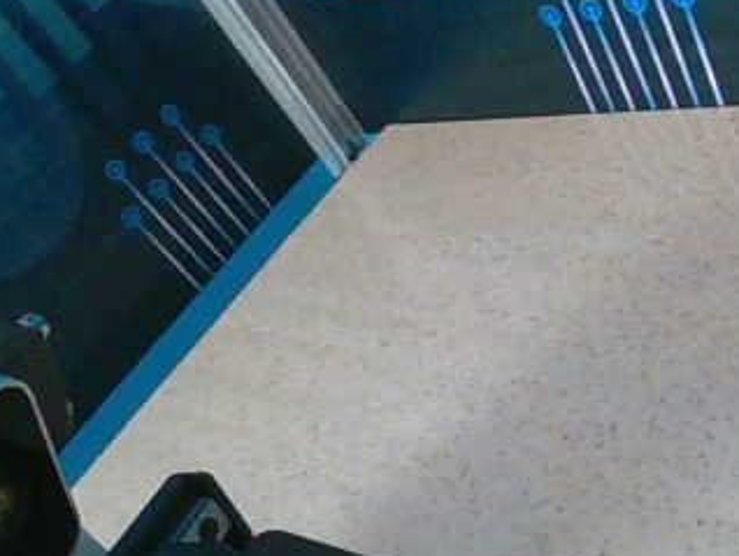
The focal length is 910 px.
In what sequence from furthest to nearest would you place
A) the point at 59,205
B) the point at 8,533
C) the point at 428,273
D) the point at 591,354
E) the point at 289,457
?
1. the point at 59,205
2. the point at 428,273
3. the point at 289,457
4. the point at 591,354
5. the point at 8,533

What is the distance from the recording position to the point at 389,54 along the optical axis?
0.832 m

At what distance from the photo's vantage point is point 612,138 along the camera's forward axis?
0.670 meters

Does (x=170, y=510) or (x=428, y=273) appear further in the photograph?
(x=428, y=273)

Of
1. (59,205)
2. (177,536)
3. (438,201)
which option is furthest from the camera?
(59,205)

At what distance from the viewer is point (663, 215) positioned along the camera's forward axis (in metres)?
0.574

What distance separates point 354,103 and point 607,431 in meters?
0.540

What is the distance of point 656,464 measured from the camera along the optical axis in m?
0.435

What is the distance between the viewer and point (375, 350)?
645mm

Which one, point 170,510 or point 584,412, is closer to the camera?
point 170,510

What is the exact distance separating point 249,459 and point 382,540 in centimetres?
15.8

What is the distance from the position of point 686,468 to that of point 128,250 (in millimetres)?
578

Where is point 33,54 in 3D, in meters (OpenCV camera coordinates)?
(-0.276, -0.183, 0.790)

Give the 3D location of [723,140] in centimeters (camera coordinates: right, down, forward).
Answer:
(23.4, -9.1, 59.4)

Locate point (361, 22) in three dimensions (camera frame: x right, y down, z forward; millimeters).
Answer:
(-6, -223, 822)

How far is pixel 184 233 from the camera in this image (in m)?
0.884

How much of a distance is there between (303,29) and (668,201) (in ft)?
1.437

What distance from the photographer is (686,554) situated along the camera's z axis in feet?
1.280

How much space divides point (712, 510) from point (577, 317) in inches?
6.84

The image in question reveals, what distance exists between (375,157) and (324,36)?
121mm

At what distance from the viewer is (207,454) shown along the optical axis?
26.24 inches

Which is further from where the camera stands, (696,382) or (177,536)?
(696,382)

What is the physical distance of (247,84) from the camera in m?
0.915
